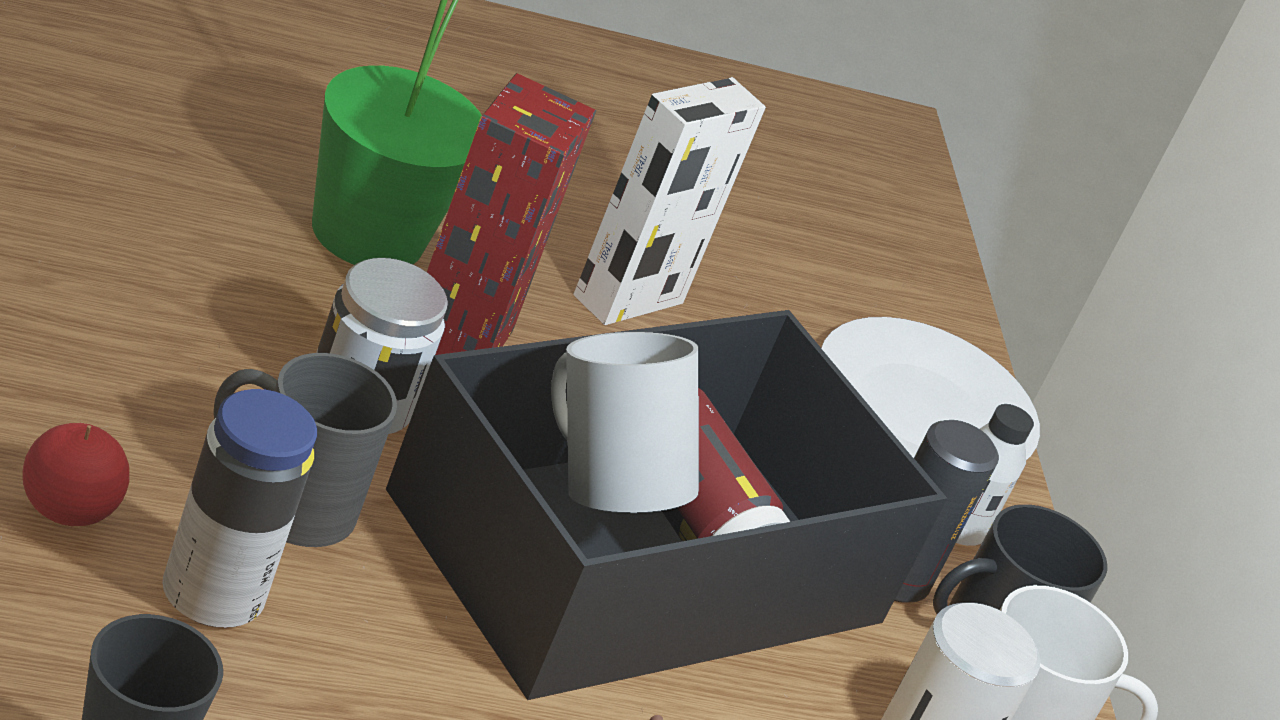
Question: Depth check: is the spot at pixel 687,127 in front of the jar at 240,508 from the camera's point of view?
Answer: No

Question: Of the plate at 923,377 and the mug at 629,420, which has the smaller depth?
Answer: The mug

Question: Please tell me the depth of the spot at pixel 100,289 as seen from the camera. (Unit: cm)
Answer: 197 cm

Question: Figure out whether the spot at pixel 1130,77 or the spot at pixel 772,443 is nearer the camera.
Answer: The spot at pixel 772,443

Question: From the camera's point of view, is the spot at pixel 572,331 or the spot at pixel 1034,175 farther away?
Answer: The spot at pixel 1034,175

Question: Estimate depth: the spot at pixel 688,523. (Unit: cm)
Answer: 187 cm

Question: In the actual world, the jar at 240,508 is how far from the plate at 923,377 (cm)?
Answer: 70 cm

Question: For the log: distance between the spot at pixel 1034,175 and the mug at 629,420 (cm)?
Answer: 208 cm

